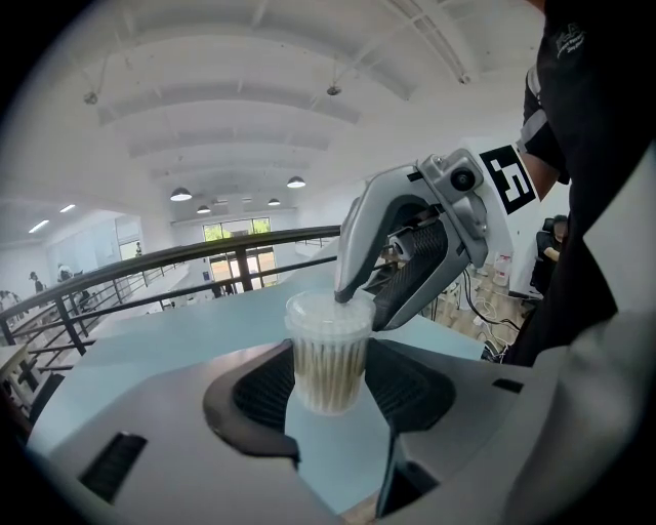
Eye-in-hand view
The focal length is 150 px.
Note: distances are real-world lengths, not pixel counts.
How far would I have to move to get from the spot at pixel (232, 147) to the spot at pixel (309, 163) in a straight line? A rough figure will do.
From the spot at pixel (232, 147) to the spot at pixel (309, 163) it is 253 cm.

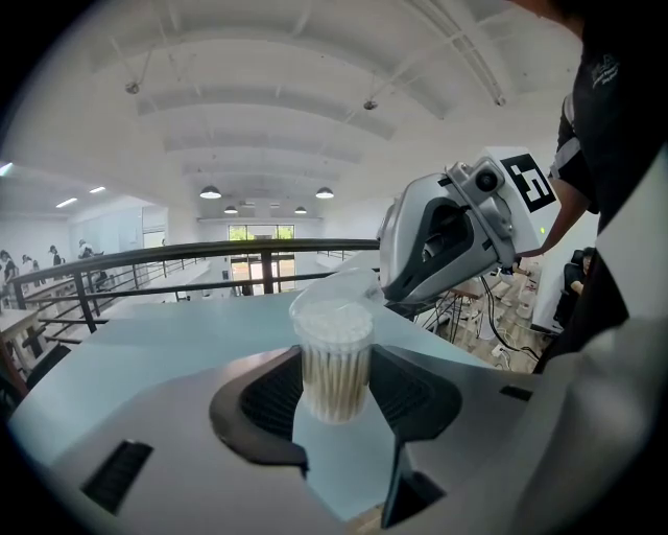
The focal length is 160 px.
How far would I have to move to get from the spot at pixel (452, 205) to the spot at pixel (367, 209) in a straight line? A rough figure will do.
From the spot at pixel (452, 205) to the spot at pixel (367, 209) it is 512 cm.

